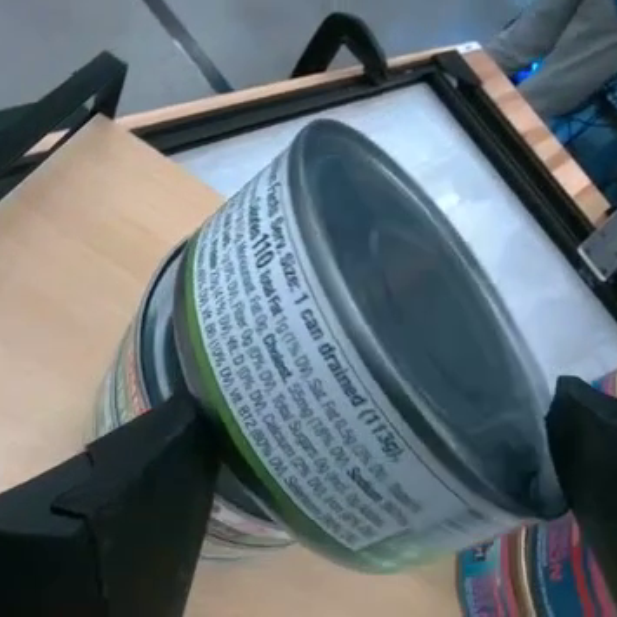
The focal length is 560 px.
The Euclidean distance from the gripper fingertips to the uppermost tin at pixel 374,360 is 0.029 m.
